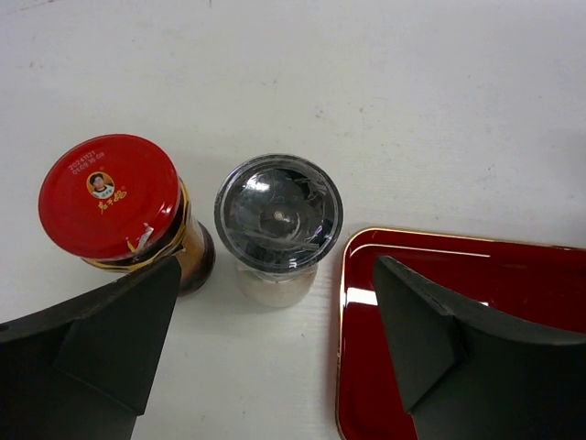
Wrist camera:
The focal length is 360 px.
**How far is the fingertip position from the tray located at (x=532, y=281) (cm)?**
Roughly 26.3 cm.

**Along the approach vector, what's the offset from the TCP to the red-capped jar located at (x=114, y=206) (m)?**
Around 0.030 m to go.

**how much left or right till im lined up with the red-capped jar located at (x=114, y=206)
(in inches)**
Estimate: 3.0 in to the left.

